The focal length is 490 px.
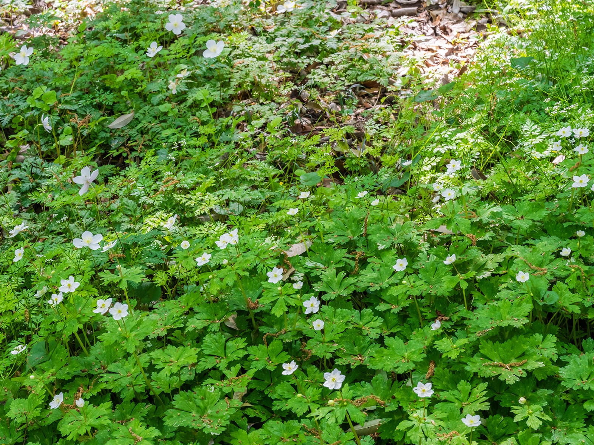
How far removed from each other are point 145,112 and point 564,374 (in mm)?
3057

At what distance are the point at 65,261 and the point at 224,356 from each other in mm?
930

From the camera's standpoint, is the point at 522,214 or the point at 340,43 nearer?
the point at 522,214

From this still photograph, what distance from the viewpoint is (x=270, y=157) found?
307cm

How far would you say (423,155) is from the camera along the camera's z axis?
2778 mm

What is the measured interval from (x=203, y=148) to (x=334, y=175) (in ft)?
3.00

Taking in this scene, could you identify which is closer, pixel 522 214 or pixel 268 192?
pixel 522 214

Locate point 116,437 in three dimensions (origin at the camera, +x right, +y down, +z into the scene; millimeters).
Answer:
(-612, 728, 1671)

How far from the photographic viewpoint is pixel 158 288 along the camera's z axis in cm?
238

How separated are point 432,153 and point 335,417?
1719 millimetres

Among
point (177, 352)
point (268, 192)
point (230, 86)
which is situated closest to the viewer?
point (177, 352)

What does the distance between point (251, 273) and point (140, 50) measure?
2.52 m

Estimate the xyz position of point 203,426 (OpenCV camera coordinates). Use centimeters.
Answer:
(-32, 70, 169)

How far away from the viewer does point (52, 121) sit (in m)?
3.54

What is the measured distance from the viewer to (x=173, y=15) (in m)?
3.78

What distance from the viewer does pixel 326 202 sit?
2709 millimetres

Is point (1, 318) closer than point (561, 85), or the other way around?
point (1, 318)

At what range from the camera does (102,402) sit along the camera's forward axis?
190 centimetres

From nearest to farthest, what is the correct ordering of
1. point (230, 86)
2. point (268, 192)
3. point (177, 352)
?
point (177, 352) → point (268, 192) → point (230, 86)

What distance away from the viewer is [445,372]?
70.3 inches

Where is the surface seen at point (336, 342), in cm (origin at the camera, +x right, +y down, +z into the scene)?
(16, 48, 194)

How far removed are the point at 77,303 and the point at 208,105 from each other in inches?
69.5

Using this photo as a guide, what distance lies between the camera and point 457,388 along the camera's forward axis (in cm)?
176
